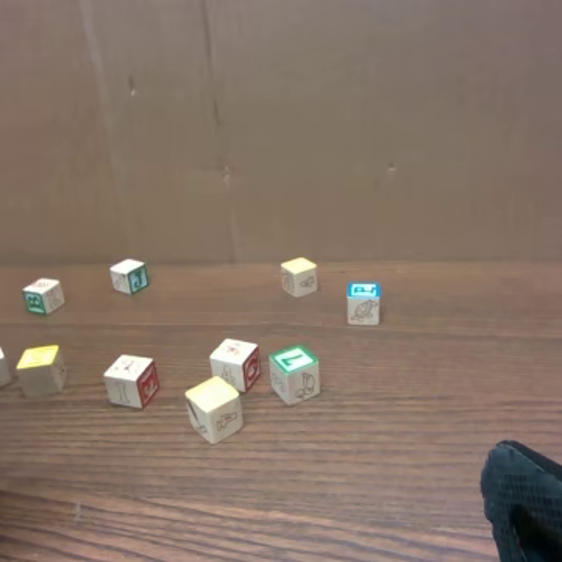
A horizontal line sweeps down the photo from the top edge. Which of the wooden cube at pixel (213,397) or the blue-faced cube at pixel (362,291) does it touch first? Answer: the blue-faced cube
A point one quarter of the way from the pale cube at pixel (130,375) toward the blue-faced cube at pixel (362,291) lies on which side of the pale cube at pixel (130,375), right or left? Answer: right
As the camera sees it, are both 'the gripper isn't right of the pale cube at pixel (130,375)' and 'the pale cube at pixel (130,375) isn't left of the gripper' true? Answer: no
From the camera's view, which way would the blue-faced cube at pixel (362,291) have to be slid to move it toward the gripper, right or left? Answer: left
